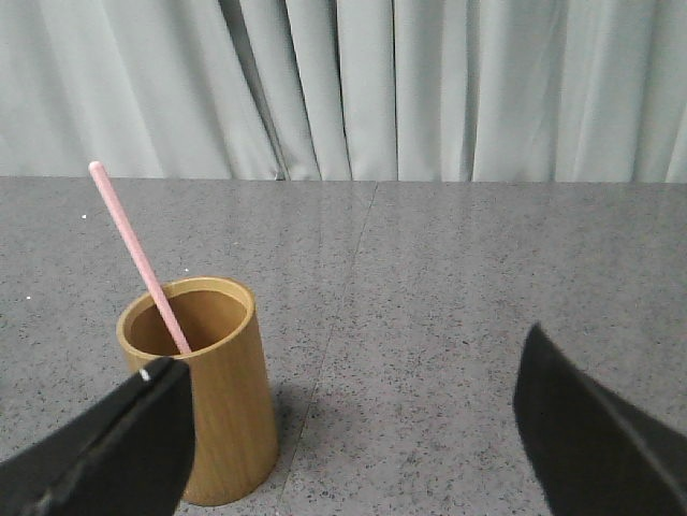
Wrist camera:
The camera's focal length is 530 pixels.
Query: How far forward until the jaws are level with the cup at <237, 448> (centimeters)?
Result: 17.3
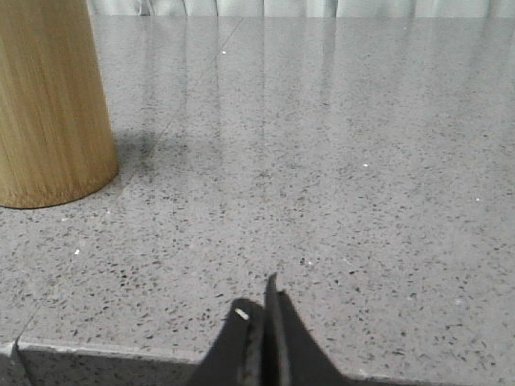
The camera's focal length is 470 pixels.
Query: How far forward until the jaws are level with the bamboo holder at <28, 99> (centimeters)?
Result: 14.4
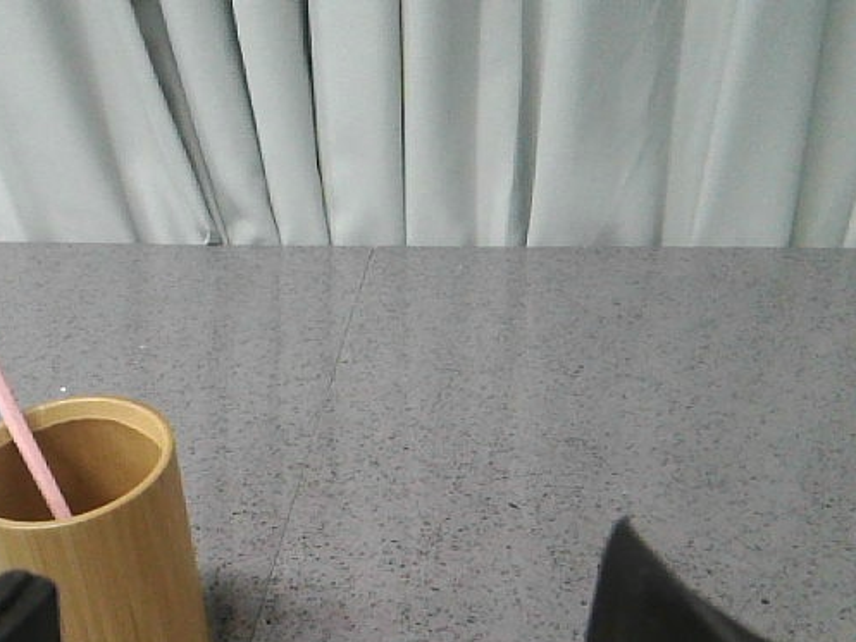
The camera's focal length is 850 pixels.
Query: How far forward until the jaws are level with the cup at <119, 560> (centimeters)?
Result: 16.6
